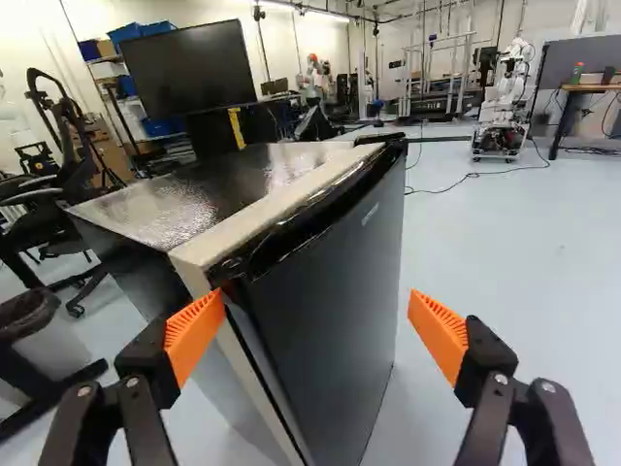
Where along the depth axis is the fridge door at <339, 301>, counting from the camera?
0.30 meters
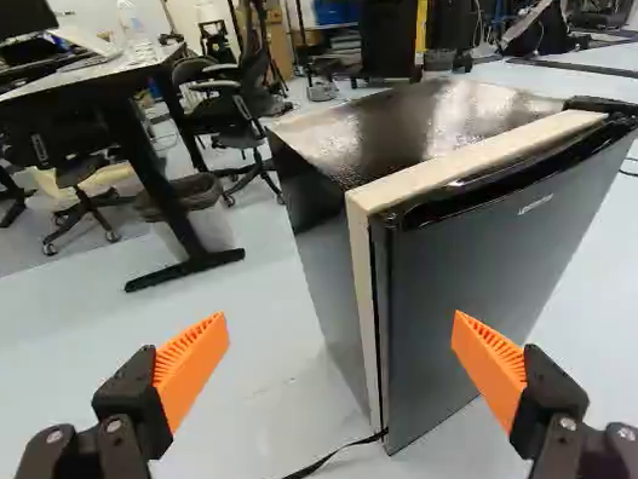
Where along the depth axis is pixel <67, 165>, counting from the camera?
1.67 meters
